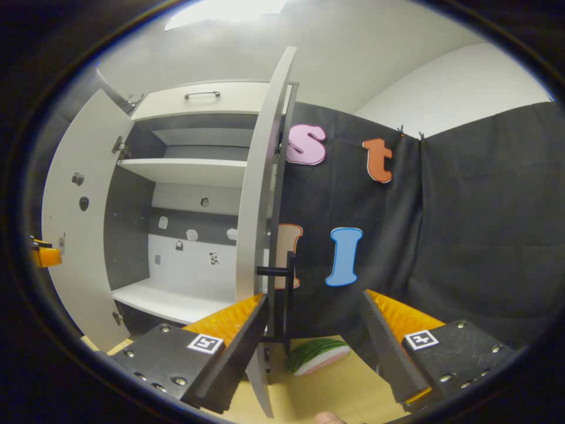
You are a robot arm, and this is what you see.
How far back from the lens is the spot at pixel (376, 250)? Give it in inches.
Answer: 29.2 inches.
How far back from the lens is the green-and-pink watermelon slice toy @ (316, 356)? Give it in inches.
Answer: 21.5 inches.
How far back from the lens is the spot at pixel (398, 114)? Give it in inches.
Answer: 41.3 inches.
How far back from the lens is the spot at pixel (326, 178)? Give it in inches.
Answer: 28.6 inches.
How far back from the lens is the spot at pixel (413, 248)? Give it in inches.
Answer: 28.2 inches.
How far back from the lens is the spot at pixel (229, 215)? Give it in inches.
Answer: 24.8 inches.
